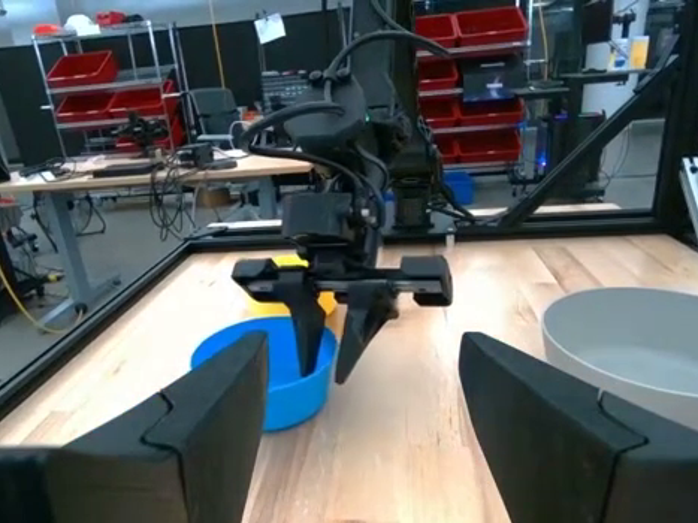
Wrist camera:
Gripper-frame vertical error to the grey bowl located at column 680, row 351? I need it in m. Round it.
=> It's 0.14 meters down in the gripper's frame.
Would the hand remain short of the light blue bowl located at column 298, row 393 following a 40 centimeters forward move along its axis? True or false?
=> false
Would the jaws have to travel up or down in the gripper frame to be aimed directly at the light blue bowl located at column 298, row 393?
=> Move down.
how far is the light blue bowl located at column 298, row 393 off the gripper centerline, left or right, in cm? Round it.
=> Best guess: 3 centimeters to the left.
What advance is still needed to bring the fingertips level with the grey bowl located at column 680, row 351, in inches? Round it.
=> The grey bowl located at column 680, row 351: 10 inches.
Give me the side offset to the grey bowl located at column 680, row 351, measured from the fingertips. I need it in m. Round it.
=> Maybe 0.28 meters to the right.
